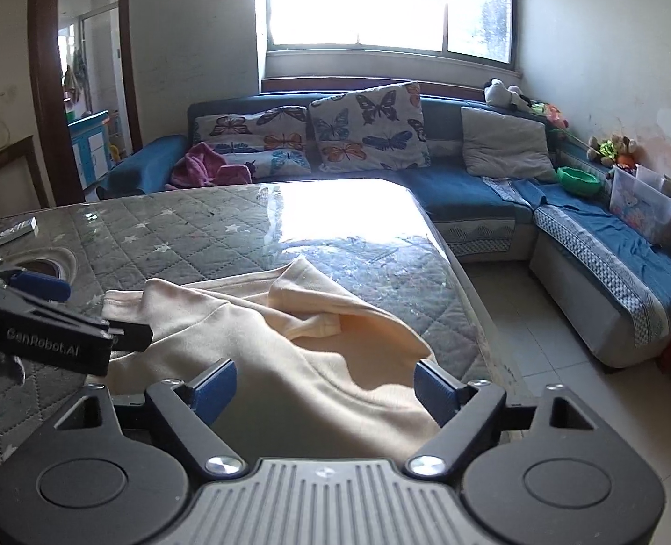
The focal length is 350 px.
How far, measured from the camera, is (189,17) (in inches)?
56.27

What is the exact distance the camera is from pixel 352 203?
50.8 centimetres

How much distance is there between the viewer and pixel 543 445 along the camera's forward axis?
54mm

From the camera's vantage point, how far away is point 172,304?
0.810 ft

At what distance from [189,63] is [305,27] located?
104.3cm

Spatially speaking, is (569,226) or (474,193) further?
(474,193)

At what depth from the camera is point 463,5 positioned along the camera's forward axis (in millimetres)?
2039

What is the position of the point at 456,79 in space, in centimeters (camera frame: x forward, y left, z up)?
(229.6, -95.9, 151.6)

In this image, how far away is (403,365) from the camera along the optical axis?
0.807 feet

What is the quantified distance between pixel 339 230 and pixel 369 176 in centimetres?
123.3

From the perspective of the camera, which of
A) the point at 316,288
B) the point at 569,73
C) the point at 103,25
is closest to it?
the point at 316,288

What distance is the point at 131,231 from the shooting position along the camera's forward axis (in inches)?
17.46

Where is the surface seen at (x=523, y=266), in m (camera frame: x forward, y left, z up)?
(1.563, -0.946, 0.033)

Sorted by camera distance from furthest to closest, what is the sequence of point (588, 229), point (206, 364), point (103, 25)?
point (103, 25), point (588, 229), point (206, 364)

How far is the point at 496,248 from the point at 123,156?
13.097ft

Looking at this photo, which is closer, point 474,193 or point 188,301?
point 188,301

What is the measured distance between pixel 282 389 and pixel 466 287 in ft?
0.78

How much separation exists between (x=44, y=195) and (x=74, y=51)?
6.379 ft

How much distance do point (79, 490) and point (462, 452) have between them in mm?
73

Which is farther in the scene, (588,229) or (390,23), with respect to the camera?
(390,23)

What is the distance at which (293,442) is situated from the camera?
6.23 inches

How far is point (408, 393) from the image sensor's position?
186 millimetres

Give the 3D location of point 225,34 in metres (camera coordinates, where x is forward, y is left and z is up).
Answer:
(1.536, 0.608, 1.343)
